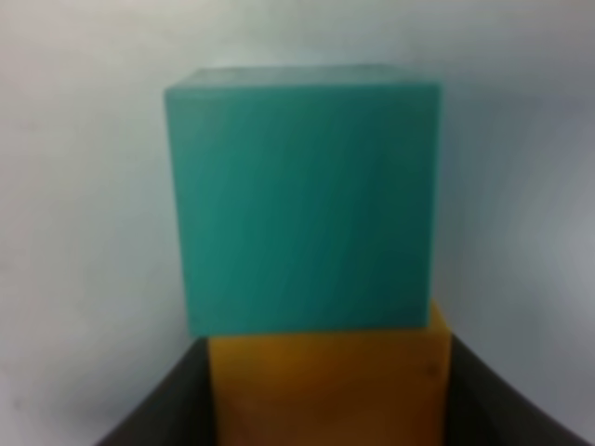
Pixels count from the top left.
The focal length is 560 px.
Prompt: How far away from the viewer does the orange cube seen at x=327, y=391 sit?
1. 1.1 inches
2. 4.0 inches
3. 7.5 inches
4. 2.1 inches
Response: 2

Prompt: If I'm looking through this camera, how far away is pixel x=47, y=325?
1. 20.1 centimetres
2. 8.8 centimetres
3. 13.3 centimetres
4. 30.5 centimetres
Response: 3

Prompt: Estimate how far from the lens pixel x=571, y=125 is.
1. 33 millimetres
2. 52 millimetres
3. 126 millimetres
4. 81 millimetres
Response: 3

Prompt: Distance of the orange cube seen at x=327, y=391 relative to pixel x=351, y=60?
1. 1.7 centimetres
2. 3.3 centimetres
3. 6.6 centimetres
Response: 3

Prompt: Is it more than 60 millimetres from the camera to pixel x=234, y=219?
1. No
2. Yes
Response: 2

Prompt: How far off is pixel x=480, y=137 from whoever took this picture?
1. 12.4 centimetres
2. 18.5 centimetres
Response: 1

